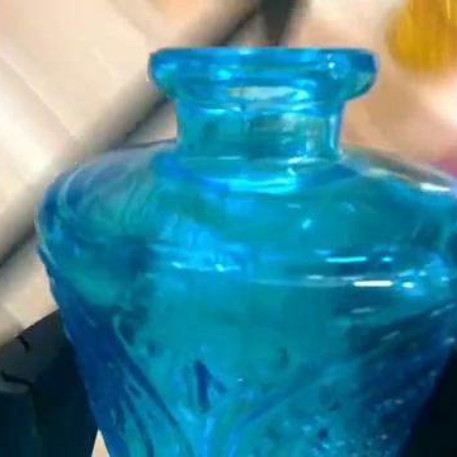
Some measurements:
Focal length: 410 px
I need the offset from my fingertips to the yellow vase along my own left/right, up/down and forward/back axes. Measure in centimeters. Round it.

right by 15 cm, up by 8 cm, forward by 19 cm

